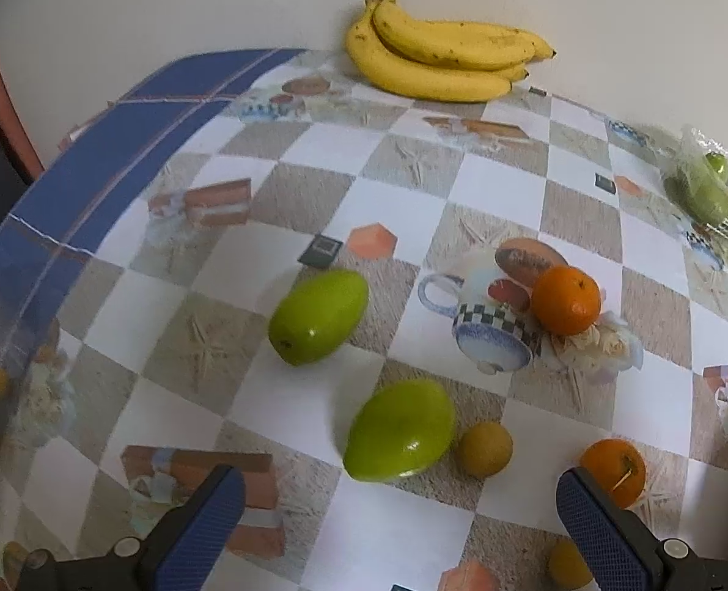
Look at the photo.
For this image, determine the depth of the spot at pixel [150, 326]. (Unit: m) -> 0.207
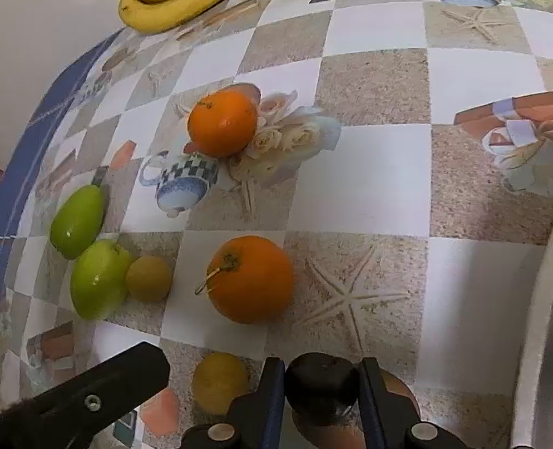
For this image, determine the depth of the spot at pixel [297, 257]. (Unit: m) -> 0.154
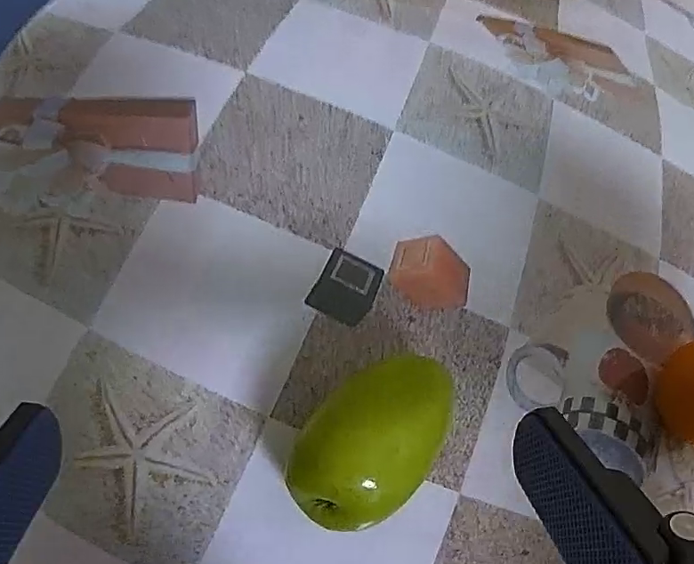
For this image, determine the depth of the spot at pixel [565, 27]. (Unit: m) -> 0.275
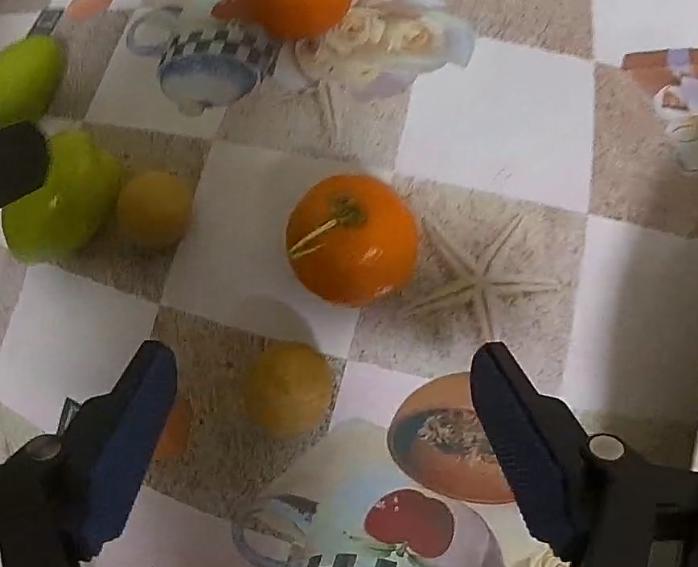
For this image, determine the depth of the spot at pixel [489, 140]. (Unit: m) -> 0.153
